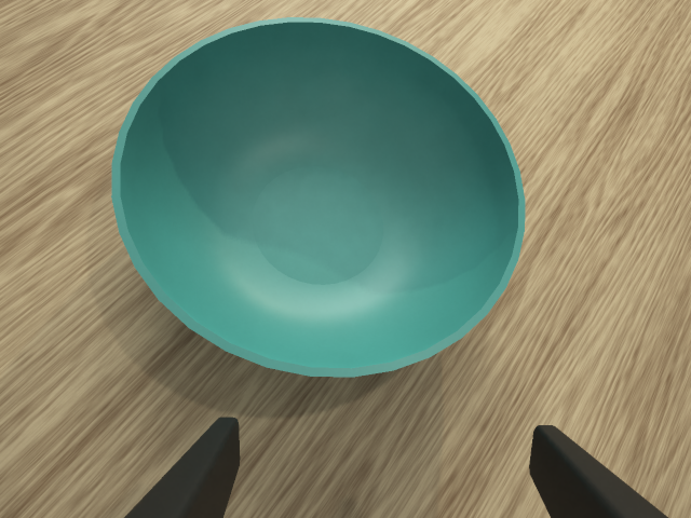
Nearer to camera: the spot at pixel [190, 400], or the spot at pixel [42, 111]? The spot at pixel [190, 400] is closer.
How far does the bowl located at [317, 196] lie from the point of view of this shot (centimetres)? Depth: 23.4 cm.
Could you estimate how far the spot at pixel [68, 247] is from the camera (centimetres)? Maybe 20.7 cm.
